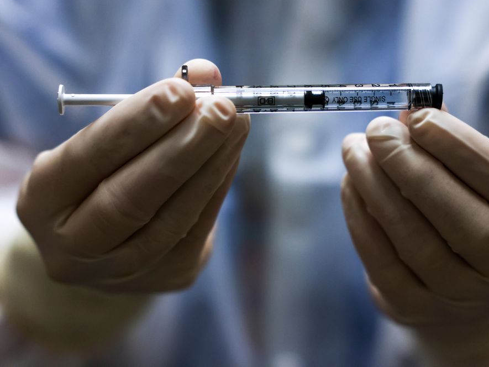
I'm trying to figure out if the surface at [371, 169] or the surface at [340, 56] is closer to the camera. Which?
surface at [371, 169]
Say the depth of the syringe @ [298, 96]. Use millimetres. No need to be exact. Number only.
204
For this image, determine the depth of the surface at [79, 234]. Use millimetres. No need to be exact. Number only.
200
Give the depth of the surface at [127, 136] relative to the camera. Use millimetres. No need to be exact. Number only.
184
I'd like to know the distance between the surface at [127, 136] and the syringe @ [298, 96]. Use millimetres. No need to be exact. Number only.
60
